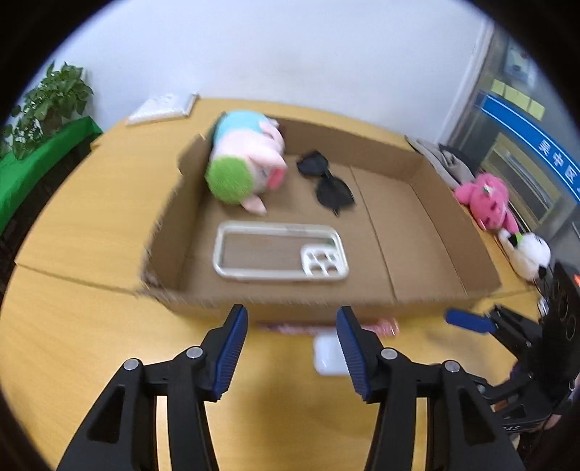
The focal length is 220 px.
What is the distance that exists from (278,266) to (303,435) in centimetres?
18.4

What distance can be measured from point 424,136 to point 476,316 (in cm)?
98.9

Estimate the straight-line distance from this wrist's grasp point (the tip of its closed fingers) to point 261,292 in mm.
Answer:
107

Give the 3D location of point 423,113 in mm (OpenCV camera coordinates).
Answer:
(584, -602, 720)

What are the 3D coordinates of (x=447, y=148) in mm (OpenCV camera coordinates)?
(667, -433, 704)

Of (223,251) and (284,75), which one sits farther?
(284,75)

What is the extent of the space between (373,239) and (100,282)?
381mm

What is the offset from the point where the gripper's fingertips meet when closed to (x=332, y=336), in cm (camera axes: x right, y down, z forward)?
(4.1, 4.9, 7.3)

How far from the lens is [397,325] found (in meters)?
0.23

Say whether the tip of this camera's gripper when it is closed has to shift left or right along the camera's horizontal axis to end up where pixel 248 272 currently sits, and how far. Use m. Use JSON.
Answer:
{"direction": "left", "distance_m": 0.046}

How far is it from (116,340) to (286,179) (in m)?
0.34

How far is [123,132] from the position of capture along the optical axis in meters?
0.43

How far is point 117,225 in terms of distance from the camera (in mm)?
246

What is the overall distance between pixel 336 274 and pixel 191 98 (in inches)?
29.77

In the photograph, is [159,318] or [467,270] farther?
[467,270]

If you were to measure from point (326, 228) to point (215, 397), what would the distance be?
0.26 meters

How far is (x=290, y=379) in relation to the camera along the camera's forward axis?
18.6cm

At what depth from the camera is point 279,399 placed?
0.563 ft

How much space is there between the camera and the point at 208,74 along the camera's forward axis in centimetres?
58.8

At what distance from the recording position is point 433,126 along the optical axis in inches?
30.04

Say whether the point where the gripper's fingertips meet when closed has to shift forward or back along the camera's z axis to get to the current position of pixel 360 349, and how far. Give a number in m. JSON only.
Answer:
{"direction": "back", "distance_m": 0.055}

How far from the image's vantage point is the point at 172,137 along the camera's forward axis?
16.77 inches

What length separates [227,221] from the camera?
0.28m

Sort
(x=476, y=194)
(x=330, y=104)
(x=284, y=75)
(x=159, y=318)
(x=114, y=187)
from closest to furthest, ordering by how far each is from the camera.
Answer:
(x=159, y=318)
(x=114, y=187)
(x=476, y=194)
(x=284, y=75)
(x=330, y=104)

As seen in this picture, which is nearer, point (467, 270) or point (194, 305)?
point (194, 305)

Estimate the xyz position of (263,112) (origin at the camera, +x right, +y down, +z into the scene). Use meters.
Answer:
(-0.089, -0.444, 0.615)

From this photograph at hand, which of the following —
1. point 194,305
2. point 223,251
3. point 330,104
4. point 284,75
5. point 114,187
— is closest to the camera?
point 194,305
